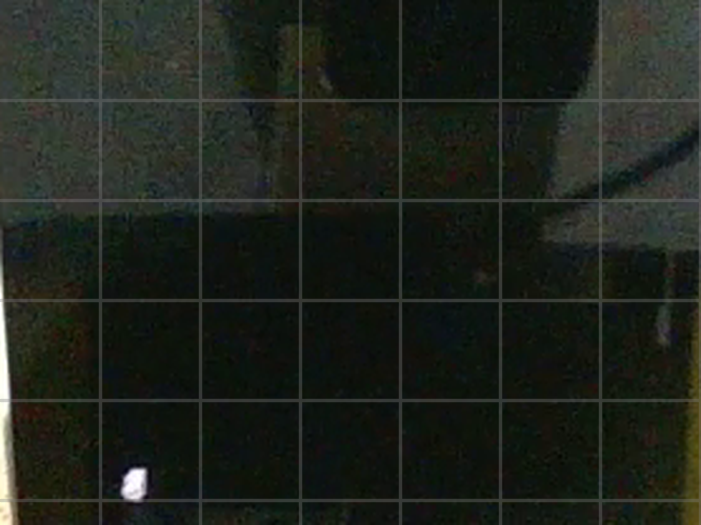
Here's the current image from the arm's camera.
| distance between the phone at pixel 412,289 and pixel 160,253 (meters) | 0.023 |
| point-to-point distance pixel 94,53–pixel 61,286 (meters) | 0.021 |
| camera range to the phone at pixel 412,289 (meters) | 0.090 |
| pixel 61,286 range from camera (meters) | 0.091 |
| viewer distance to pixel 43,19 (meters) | 0.085 |
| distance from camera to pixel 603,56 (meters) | 0.084 |
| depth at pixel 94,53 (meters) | 0.085 |
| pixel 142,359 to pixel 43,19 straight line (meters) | 0.032 |
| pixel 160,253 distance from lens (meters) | 0.090 |
